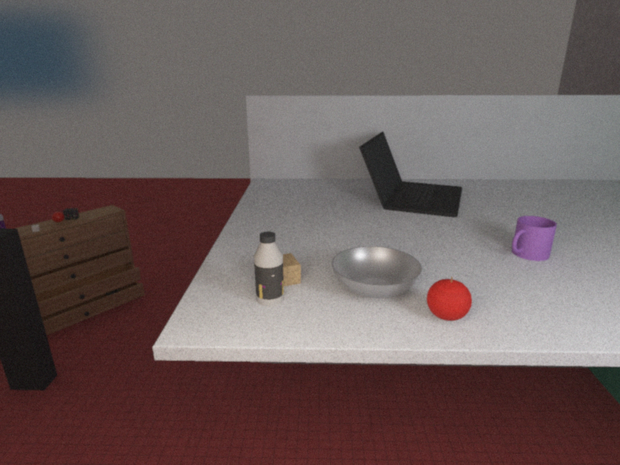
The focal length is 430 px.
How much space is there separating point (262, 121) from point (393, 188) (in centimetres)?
58.0

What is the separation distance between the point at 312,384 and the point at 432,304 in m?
1.34

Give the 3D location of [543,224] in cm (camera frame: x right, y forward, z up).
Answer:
(57.6, 104.9, 2.0)

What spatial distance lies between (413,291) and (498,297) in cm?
16.8

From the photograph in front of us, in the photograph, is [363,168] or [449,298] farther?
[363,168]

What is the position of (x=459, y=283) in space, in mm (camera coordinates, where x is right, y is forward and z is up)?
(268, 764, -91)

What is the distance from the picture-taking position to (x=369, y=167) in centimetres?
133.9

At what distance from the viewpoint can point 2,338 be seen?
71.64 inches

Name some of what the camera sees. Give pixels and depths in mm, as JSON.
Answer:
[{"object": "laptop", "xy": [406, 191], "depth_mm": 1526}, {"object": "bowl", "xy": [376, 270], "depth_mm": 942}, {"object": "mug", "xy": [533, 238], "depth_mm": 997}, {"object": "bottle", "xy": [269, 271], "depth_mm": 799}]

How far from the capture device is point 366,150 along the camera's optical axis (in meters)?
1.36

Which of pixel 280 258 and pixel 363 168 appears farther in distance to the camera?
pixel 363 168

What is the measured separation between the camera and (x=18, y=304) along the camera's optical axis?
5.757ft

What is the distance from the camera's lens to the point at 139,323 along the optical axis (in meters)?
2.42

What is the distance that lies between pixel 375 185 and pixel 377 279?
1.653ft

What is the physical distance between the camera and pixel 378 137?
5.024 feet

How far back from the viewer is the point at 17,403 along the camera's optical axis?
185.2 cm

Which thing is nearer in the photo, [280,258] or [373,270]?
[280,258]

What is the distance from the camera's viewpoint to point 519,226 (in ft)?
3.35
